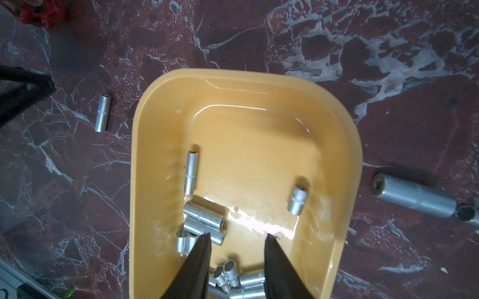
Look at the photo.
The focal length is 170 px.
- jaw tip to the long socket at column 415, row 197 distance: 14.3 centimeters
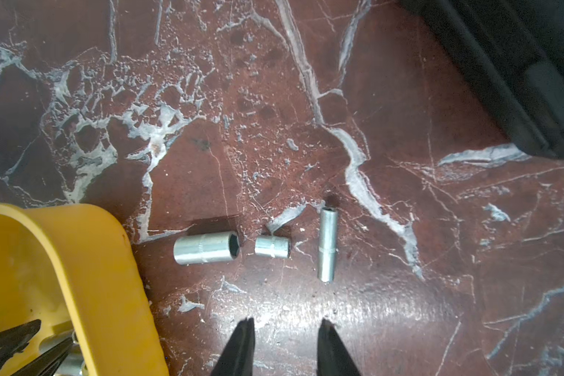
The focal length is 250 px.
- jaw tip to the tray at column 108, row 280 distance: 15.1 centimeters
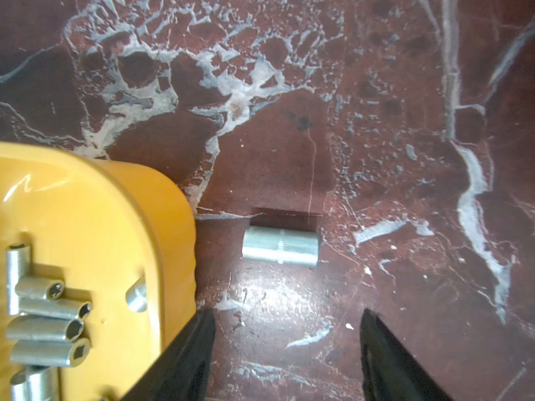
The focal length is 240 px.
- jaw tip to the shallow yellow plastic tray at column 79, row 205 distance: 16.4 centimeters
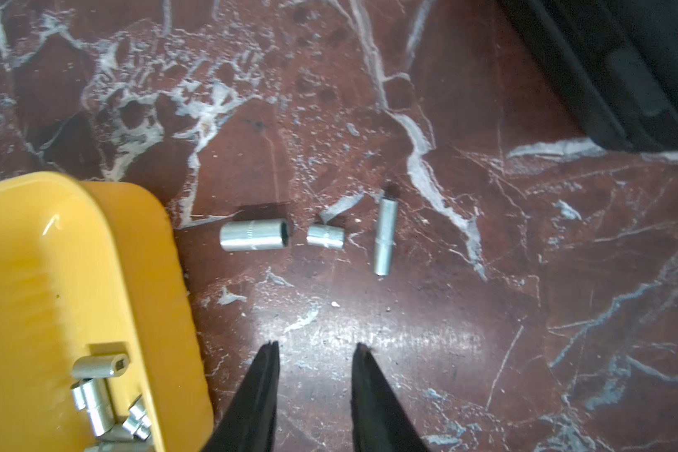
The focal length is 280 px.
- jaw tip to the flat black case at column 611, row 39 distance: 16.1 centimeters
